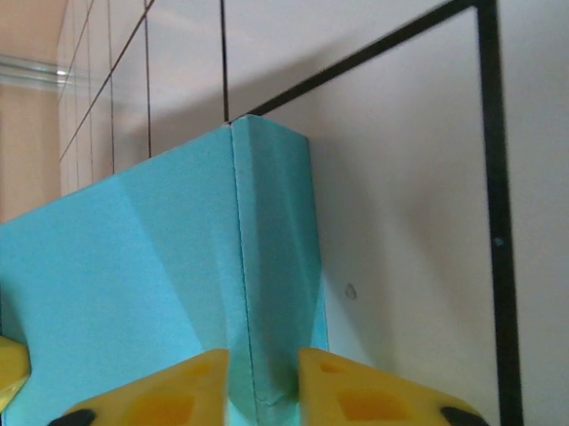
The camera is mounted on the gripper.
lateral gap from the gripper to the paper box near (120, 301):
Left by 50 mm
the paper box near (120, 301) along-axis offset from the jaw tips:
41 mm
